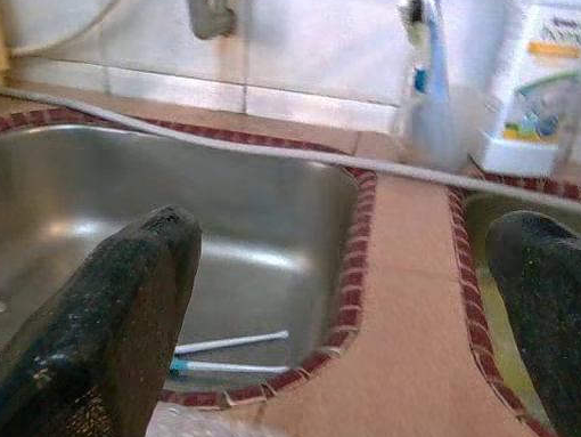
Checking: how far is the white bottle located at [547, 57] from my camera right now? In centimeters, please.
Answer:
The camera is 39.7cm from the white bottle located at [547, 57].
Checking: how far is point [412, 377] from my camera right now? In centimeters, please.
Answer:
The camera is 23.5cm from point [412, 377].
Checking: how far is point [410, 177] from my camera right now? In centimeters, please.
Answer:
The camera is 43.6cm from point [410, 177].
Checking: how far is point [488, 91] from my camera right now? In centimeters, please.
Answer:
The camera is 44.4cm from point [488, 91].
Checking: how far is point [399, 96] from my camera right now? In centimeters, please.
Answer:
The camera is 52.2cm from point [399, 96].
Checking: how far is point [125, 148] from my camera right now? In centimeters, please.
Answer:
The camera is 53.1cm from point [125, 148].
